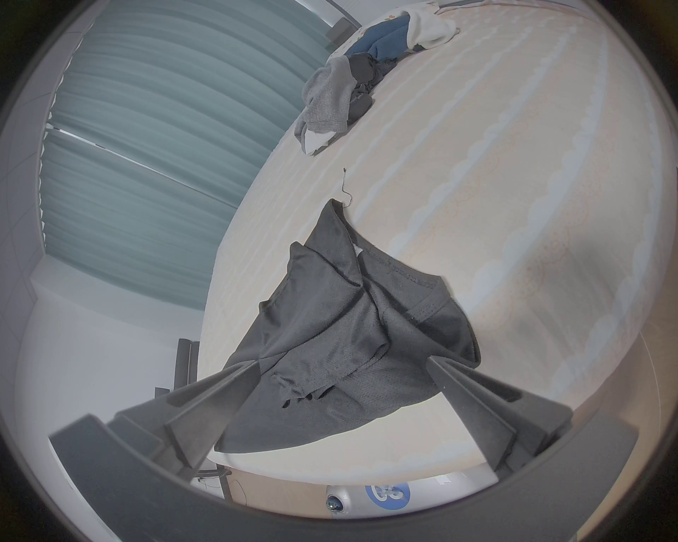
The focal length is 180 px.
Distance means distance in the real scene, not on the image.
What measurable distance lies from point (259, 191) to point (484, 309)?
889 mm

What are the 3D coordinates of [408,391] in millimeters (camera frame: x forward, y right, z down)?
(101, 45, 77)

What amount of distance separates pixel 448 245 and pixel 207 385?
16.2 cm

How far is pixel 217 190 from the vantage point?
1322 millimetres

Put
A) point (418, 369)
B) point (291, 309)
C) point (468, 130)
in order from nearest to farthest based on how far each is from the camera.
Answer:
point (418, 369) → point (468, 130) → point (291, 309)

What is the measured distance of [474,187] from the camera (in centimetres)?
11.6

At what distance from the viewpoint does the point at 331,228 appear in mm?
213

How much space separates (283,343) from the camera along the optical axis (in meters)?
0.206

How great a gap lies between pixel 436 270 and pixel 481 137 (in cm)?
13.6

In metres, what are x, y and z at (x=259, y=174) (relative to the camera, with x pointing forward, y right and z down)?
(1.060, -0.524, -0.637)

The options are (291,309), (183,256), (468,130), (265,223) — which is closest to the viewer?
(468,130)

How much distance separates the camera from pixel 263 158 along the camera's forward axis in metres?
1.294

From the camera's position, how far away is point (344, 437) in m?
0.126

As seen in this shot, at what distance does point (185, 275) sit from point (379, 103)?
236.3 centimetres

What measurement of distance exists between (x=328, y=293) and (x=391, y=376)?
91 mm

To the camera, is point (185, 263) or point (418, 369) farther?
point (185, 263)

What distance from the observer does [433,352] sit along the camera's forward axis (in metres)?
0.096

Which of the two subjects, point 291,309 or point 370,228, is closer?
point 370,228

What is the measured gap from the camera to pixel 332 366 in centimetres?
14.4

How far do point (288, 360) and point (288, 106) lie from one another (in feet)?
5.440

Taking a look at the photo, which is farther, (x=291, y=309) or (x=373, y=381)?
(x=291, y=309)

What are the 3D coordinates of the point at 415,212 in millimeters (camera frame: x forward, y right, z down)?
(152, 69, -53)

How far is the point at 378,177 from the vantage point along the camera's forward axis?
0.661 ft
